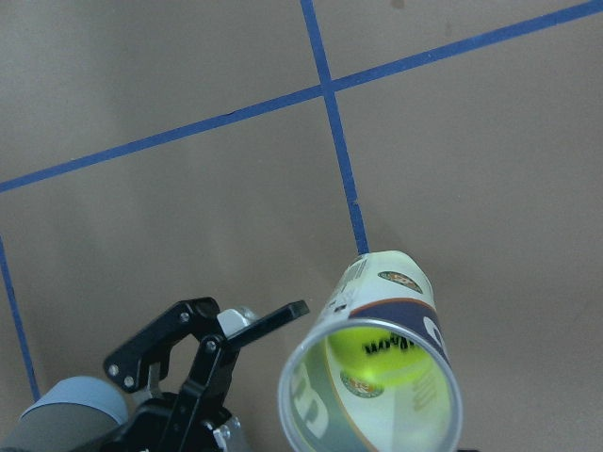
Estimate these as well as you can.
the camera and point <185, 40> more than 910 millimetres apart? No.
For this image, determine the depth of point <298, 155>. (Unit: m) I'd estimate 0.398 metres.
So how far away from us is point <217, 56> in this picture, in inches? Somewhere near 16.1 inches.
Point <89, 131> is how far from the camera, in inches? The depth is 17.7 inches.
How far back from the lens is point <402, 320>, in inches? It's 7.7 inches away.
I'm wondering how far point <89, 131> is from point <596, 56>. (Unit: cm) Approximately 46.2 centimetres.
